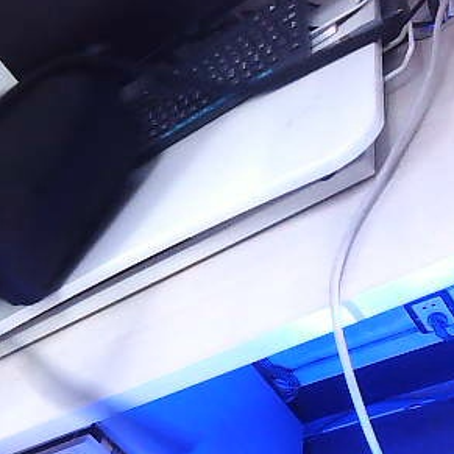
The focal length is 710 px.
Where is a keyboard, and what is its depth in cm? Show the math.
Location: (209, 75)
Edge pixels: (139, 117), (308, 16)
Span in pixels = sqrt((308 - 139)^2 + (117 - 16)^2) = 197 px
Real span: about 25.6 cm
Depth = focal length * real span / span in pixels = 710 * 25.6 / 197 = 92.3 cm
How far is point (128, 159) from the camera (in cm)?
95.6
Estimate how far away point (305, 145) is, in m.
0.69
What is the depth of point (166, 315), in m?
0.74
